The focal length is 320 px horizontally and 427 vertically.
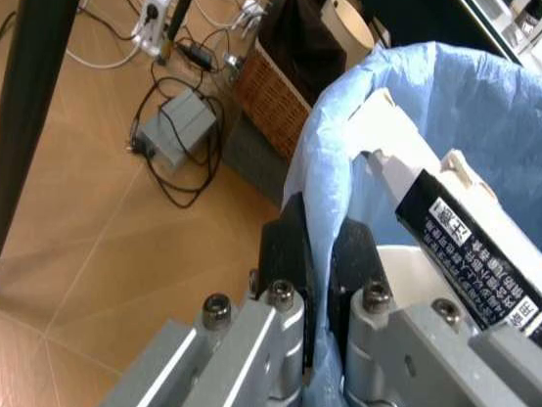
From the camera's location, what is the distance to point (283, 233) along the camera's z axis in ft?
0.369

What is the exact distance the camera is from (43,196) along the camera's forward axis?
2.605ft

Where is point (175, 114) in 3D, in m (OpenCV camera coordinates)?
(-0.316, -0.222, 1.073)

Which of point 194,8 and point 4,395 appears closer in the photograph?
point 4,395

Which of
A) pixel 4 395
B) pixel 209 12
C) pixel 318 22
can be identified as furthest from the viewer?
pixel 209 12

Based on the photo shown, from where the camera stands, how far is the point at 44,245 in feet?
2.459

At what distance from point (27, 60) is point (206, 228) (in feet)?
2.167

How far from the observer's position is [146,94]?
3.610ft

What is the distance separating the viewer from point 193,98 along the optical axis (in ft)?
3.783

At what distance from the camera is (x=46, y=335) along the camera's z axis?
2.226ft

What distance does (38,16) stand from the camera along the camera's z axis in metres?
0.354

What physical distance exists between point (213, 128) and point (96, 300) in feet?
1.966

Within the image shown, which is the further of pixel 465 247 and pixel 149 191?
pixel 149 191

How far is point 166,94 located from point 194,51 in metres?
0.240

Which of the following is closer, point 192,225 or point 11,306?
point 11,306

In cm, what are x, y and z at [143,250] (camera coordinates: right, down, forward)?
(-34.5, 9.8, 86.6)

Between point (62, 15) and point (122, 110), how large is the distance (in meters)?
0.713

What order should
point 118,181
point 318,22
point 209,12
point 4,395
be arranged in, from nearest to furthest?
point 4,395 → point 118,181 → point 318,22 → point 209,12

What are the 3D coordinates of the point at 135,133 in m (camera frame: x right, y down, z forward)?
(-0.410, -0.159, 0.977)

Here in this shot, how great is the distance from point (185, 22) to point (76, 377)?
1.130 m

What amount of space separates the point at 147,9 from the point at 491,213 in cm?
123.3

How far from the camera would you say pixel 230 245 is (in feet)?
3.361

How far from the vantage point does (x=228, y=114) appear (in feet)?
4.173
